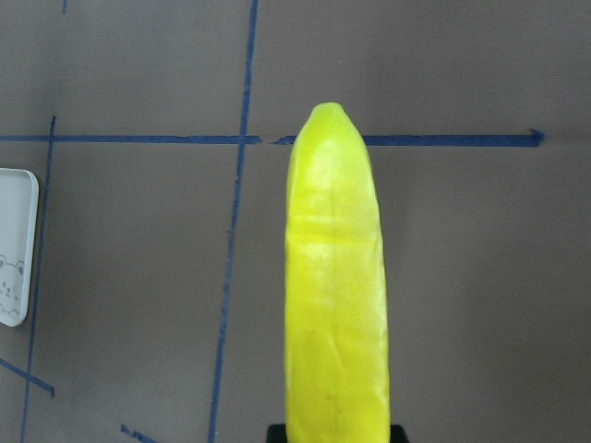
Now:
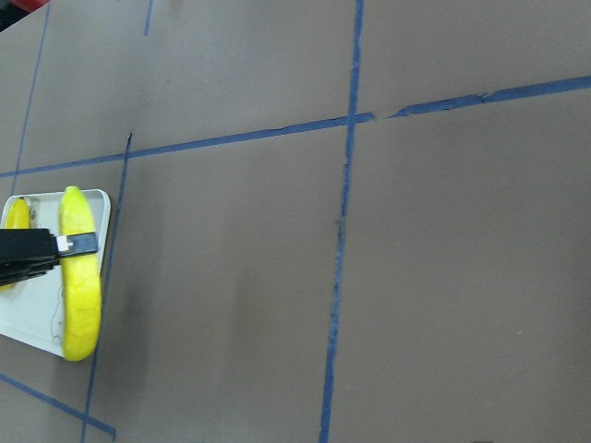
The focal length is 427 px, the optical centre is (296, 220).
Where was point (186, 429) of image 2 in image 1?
[111, 390]
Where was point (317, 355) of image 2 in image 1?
[209, 341]
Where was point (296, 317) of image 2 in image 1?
[195, 308]
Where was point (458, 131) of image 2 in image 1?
hidden
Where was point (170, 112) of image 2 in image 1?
[89, 101]
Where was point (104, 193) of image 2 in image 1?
[31, 174]
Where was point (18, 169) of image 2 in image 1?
out of view
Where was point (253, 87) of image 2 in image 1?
[162, 91]
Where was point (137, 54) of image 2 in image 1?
[56, 33]
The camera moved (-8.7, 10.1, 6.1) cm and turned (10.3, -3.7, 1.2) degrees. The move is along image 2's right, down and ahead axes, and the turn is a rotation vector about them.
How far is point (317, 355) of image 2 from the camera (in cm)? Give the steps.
Same point in image 1: (209, 341)
Lens distortion: small
Corrected for the turn = (209, 341) rotated by (-10.3, 3.7, -1.2) degrees = (236, 429)
Parallax in x = 236 - 317 = -81 px
Pixels from centre = 236 - 296 = -60 px
Depth = (focal length * move right - pixels from centre * move ahead) / parallax = (427 * (-8.7) - (-60) * 6.1) / (-81) = (-3714.9 - (-366)) / (-81) = -3348.9 / (-81) = 41.3 cm
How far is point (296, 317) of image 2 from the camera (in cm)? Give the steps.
Same point in image 1: (195, 308)
Lens distortion: small
Corrected for the turn = (195, 308) rotated by (-10.3, 3.7, -1.2) degrees = (222, 392)
Parallax in y = 392 - 317 = 75 px
Pixels from centre = 392 - 220 = 172 px
Depth = (focal length * move down - pixels from centre * move ahead) / parallax = (427 * 10.1 - 172 * 6.1) / 75 = (4312.7 - 1049.2) / 75 = 3263.5 / 75 = 43.5 cm
